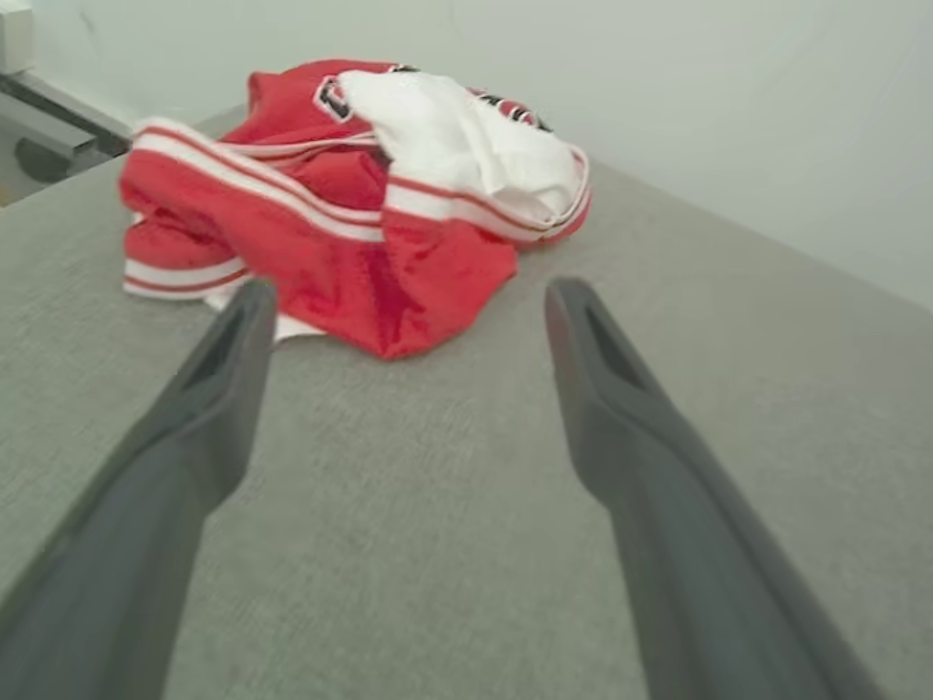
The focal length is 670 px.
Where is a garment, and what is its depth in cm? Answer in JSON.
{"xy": [432, 186], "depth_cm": 27.7}
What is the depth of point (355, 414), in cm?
24.8
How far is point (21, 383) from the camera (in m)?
0.238
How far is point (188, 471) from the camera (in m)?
0.075
